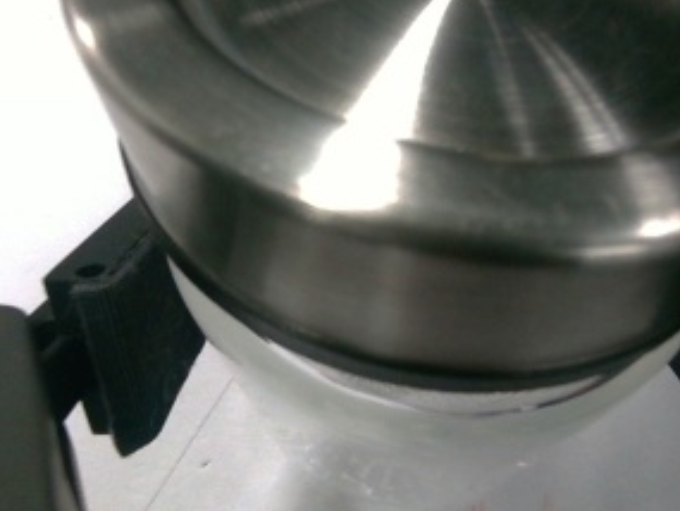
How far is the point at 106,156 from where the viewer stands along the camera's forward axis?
9.63 inches

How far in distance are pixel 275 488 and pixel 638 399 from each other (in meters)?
0.13

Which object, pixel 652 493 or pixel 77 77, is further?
pixel 77 77

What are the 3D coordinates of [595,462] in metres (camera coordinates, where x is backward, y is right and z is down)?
(-0.168, 0.087, 0.070)

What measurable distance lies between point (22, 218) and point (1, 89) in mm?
85

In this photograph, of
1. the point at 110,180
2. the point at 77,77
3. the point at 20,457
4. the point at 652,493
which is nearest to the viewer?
the point at 20,457

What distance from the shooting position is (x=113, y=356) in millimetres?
78

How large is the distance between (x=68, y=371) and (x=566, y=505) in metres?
0.15

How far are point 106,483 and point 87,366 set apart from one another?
0.375 ft

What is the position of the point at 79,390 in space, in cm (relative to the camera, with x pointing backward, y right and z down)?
(-7.9, -3.8, 2.0)

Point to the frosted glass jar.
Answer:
(418,445)

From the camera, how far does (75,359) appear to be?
0.08 m

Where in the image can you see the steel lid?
[454,149]

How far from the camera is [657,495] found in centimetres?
16.2

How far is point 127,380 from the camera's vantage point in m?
0.08

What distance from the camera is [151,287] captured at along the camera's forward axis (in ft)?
0.27

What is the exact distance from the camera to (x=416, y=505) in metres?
0.16

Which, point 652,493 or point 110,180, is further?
point 110,180

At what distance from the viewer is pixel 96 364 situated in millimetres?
78
